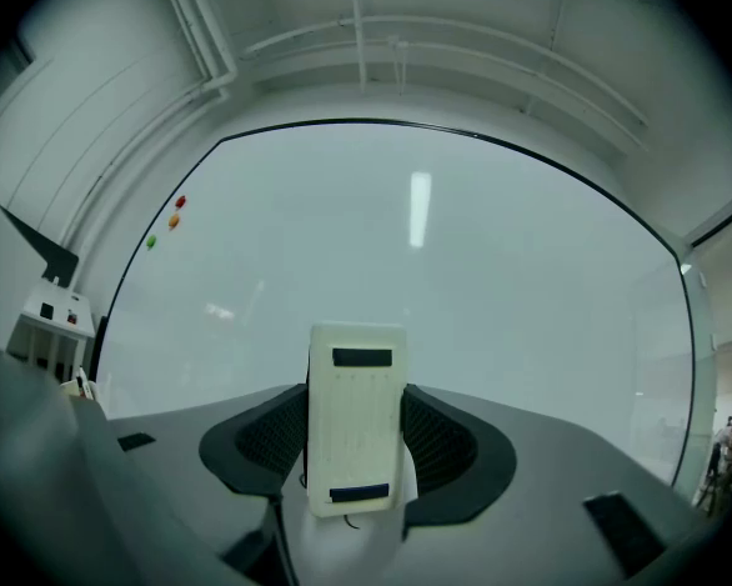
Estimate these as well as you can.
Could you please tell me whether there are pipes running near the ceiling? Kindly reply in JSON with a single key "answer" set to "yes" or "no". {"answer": "yes"}
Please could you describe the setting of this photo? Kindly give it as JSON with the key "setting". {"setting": "an indoor room with white walls and a large whiteboard"}
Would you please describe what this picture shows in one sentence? A fisheye view shows a gripper with black fingers holding a pale rectangular object with dark strips near its ends, in front of a large whiteboard in a white room.
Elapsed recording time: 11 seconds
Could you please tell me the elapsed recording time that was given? 11 seconds
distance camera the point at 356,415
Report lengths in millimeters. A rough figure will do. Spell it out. eighty-four millimetres
